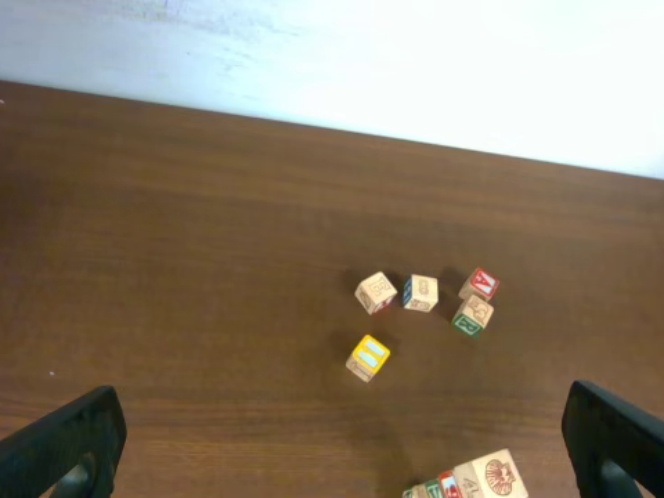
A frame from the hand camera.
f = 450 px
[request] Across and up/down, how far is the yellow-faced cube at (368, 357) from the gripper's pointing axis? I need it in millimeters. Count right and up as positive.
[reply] (21, -218)
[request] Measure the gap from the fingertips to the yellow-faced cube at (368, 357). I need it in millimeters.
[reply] 356
